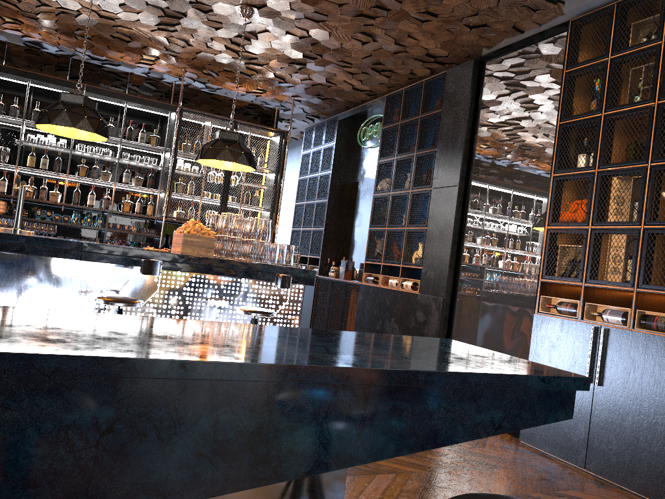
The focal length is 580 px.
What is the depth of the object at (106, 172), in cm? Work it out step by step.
Edges: (107, 161), (105, 181)
True size ≈ 26.3 cm
Apparent size = √((107 - 105)² + (181 - 161)²) = 20 px
Depth = focal length × true size / apparent size = 580 × 26.3 / 20 = 762.7 cm
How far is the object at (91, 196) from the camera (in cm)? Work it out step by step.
Edges: (93, 186), (90, 207)
True size ≈ 27.8 cm
Apparent size = √((93 - 90)² + (207 - 186)²) = 21 px
Depth = focal length × true size / apparent size = 580 × 27.8 / 21 = 767.8 cm
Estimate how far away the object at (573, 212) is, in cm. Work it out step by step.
Edges: (561, 210), (586, 210)
True size ≈ 20.1 cm
Apparent size = 586 - 561 = 25 px
Depth = focal length × true size / apparent size = 580 × 20.1 / 25 = 466.3 cm
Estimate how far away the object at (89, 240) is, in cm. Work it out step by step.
Edges: (74, 238), (103, 242)
True size ≈ 37.4 cm
Apparent size = √((103 - 74)² + (242 - 238)²) = 29 px
Depth = focal length × true size / apparent size = 580 × 37.4 / 29 = 748.0 cm
